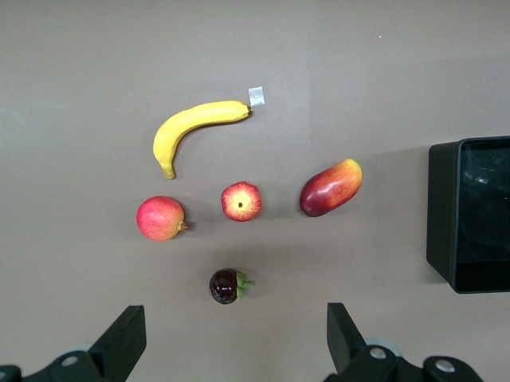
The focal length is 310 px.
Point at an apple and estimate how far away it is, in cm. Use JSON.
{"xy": [241, 203], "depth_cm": 49.7}
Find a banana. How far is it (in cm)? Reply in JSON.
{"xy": [220, 111], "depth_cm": 50.8}
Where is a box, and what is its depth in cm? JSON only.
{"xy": [468, 211], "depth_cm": 55.6}
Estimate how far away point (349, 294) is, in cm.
58.6
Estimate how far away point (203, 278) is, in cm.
58.8
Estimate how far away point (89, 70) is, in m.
0.530
